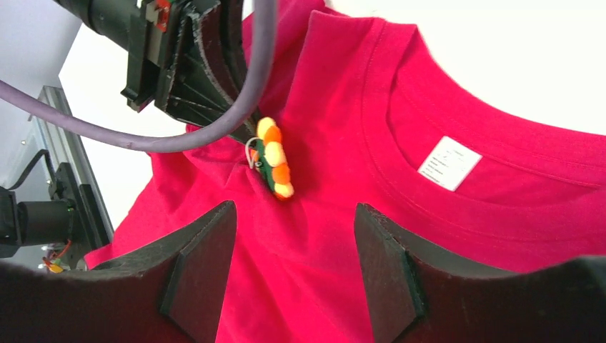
### Is the red cloth at (364, 103) aligned with the gripper to within 3 cm, going by the line the gripper points along?
No

### Suppose the gripper extends 24 cm forward. Do the fingertips end up short of the point level with the red cloth at (364, 103)?
No

### For the red cloth at (364, 103) to reach the white label, which vertical direction in the image does it need to move?
Down

### Hey, the gripper's getting a bit close to the white label — which way should it scoot sideways to line up?
Right

